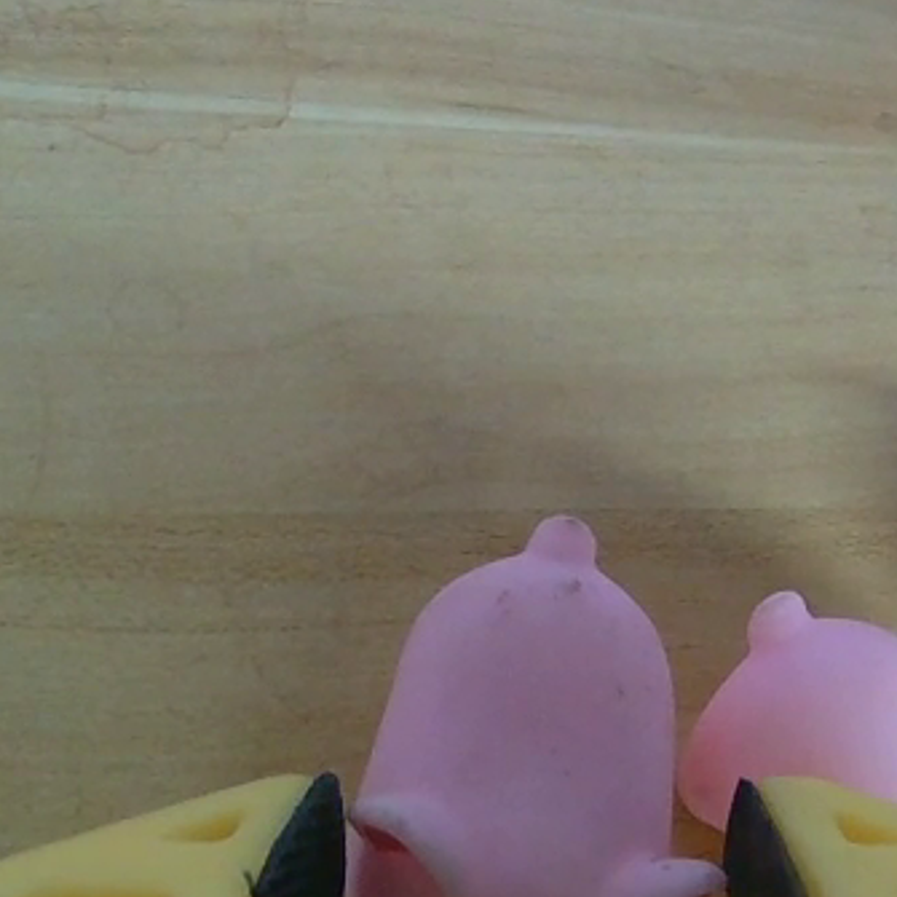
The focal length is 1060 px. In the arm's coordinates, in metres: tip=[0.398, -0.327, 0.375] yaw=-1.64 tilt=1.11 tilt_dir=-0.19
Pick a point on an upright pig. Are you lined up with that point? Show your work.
Upright pig: pixel (520, 729)
Spot straight below the gripper: (539, 761)
Error right in the picture ≈ -0.002 m
Error up in the picture ≈ 0.001 m
Picture right, in the arm's axes = (cos(yaw), sin(yaw)) = (cos(-1.64), sin(-1.64)) = (-0.069, -0.998)
Picture up, in the arm's axes = (-sin(yaw), cos(yaw)) = (0.998, -0.069)
Move = error right × picture right + error up × picture up = -0.002 × (-0.069, -0.998) + 0.001 × (0.998, -0.069) = (0.001, 0.002) m
New position = tip + move = (0.398, -0.327) + (0.001, 0.002) = (0.399, -0.325) m
Distance to move = √(0.001² + 0.002²) = 0.002 m
Lined up (within 0.02 m)? 0.002 < 0.02, so yes
